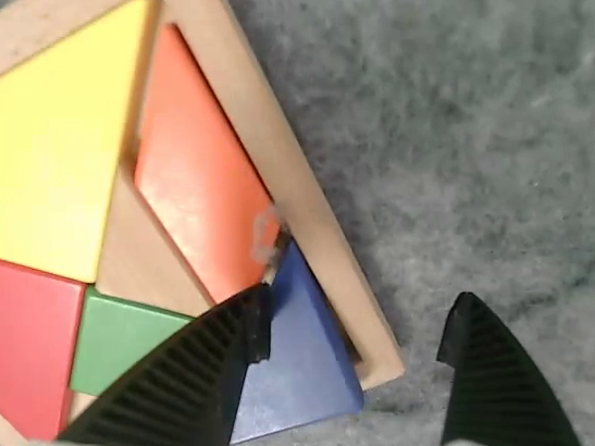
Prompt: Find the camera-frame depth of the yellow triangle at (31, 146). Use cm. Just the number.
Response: 10.9

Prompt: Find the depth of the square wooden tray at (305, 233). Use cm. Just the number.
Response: 11.6

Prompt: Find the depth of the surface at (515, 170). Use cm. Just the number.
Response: 11.7

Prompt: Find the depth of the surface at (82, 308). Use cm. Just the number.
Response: 12.7

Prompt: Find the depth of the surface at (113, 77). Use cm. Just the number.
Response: 10.1

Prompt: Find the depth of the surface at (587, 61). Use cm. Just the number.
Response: 10.6

